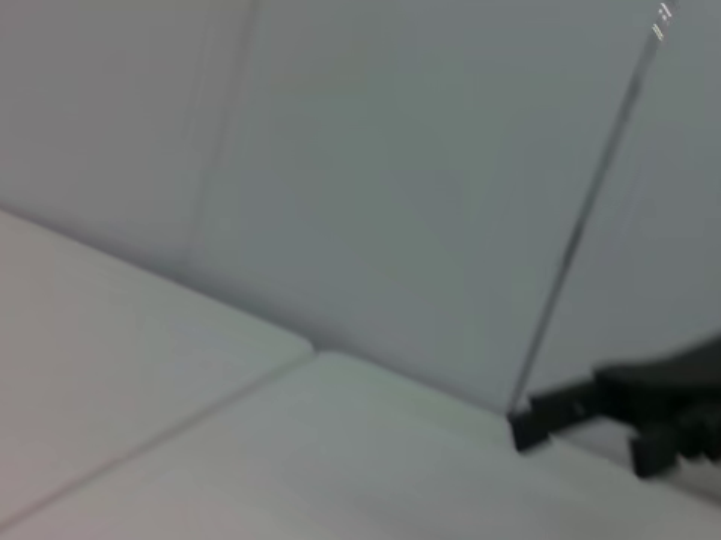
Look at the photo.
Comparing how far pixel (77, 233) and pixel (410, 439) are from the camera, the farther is pixel (77, 233).
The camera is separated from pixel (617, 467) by 0.833 meters.
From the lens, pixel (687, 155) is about 0.781 meters away.
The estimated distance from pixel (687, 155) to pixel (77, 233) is 0.624 meters.
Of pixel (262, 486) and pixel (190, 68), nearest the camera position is pixel (262, 486).
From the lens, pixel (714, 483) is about 0.821 meters away.
